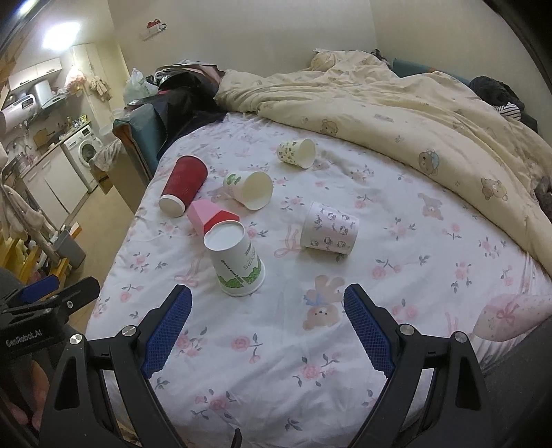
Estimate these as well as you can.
The pink cup at (210, 215) has a depth from the camera of 30.6cm.
Between the small patterned cup at (298, 151) and the surface at (364, 215), the greater distance from the camera belongs to the small patterned cup at (298, 151).
In camera coordinates, the red cup at (182, 186) has a depth of 41.2cm.
Between the cream quilt at (396, 114) and the surface at (253, 348), the greater distance from the camera belongs to the cream quilt at (396, 114).
Looking through the camera, the surface at (409, 95) is about 54.5cm away.
The image puts the surface at (306, 50) at a depth of 116.7cm.
The surface at (174, 222) lies at roughly 40.6cm from the camera.
